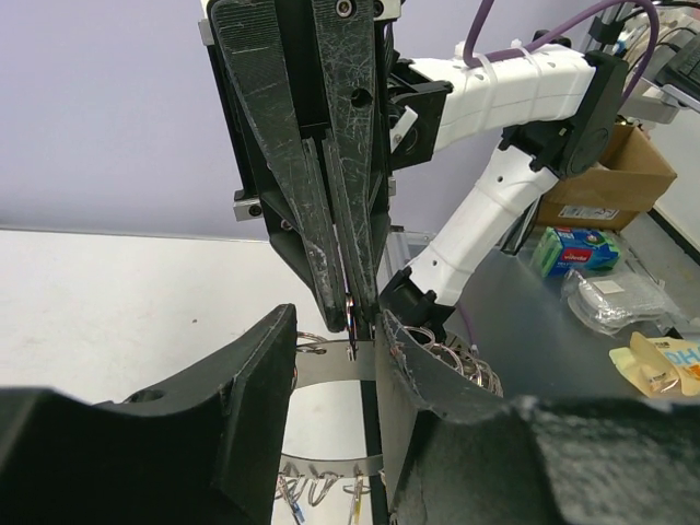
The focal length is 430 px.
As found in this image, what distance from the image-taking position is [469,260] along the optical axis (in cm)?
50.3

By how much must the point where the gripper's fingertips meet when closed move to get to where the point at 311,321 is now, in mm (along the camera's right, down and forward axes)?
(-51, 65, 516)

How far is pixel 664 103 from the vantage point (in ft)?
2.19

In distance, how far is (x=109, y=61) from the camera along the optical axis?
0.61 metres

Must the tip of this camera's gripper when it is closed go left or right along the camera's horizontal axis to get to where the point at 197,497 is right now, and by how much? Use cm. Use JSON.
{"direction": "left", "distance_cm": 1.6}

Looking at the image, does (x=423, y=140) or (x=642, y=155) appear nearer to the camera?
(x=423, y=140)

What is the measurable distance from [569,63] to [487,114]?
93 millimetres

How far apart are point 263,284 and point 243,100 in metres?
0.57

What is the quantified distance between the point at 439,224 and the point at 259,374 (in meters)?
0.80

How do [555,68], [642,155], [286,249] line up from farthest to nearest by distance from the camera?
[642,155] > [555,68] > [286,249]

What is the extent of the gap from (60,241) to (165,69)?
347mm

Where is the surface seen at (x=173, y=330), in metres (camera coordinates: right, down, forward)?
(-0.253, 0.092, 0.622)

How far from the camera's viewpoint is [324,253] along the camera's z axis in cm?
15.3

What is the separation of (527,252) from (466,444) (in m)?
0.89

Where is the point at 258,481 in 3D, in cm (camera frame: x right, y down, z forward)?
(-1.8, 4.4, 8.8)

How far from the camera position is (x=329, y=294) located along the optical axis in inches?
5.97

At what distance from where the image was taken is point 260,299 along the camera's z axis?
2.247ft

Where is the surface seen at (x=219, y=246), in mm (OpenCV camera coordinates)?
(-228, -37, 764)

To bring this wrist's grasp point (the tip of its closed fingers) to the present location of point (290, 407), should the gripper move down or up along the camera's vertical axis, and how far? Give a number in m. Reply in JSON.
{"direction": "down", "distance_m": 0.163}

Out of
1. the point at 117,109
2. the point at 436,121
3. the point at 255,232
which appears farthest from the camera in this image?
the point at 255,232

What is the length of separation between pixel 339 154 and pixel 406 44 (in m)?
0.55

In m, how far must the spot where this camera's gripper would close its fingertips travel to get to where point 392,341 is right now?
0.04

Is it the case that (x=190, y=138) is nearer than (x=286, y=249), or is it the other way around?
(x=286, y=249)

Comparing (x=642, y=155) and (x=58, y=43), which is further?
(x=642, y=155)

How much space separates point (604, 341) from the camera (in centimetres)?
69.9

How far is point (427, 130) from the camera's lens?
0.995 feet

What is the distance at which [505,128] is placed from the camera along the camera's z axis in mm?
457
